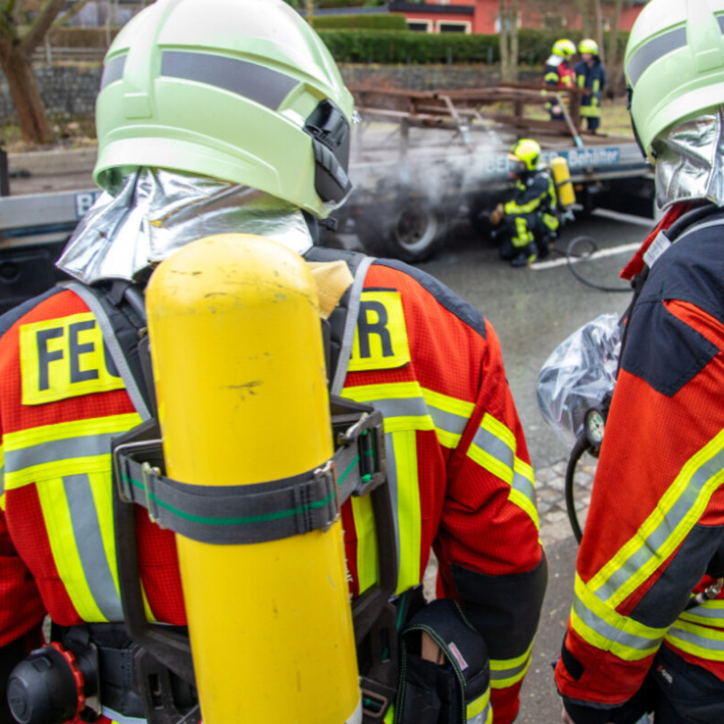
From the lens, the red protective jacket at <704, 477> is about 1377 mm away.
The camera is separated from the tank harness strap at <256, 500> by 1016 mm.
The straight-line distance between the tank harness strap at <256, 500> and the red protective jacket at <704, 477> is 613 mm.
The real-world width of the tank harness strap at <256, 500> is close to 52 mm.
